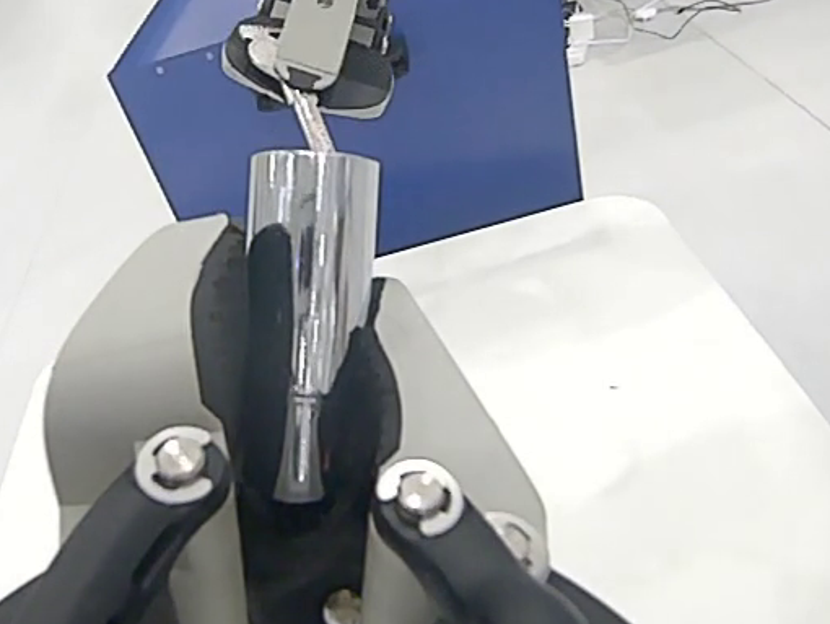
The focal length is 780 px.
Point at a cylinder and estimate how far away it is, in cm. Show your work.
Pixel: (308, 206)
Edge pixels: (297, 500), (316, 153)
Size in the image = √((316 − 297)² + (500 − 153)²) = 348 px
Actual size ≈ 5.0 cm
Depth = focal length × actual size ÷ size in the image = 780 × 5.0 ÷ 348 = 11.2 cm
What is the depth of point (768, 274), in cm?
139.5
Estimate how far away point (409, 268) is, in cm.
71.6
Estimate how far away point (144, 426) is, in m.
0.091
